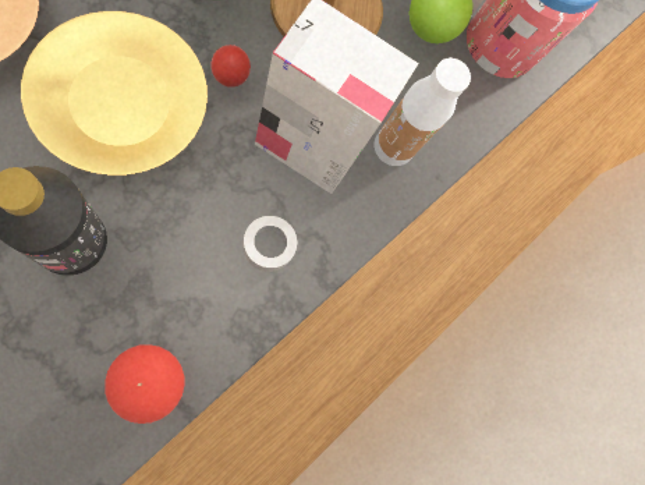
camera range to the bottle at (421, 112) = 45.8 centimeters.
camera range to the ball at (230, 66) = 50.2 centimeters.
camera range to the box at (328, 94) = 38.7 centimeters.
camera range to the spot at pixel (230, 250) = 49.4 centimeters.
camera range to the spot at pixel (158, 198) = 49.1 centimeters.
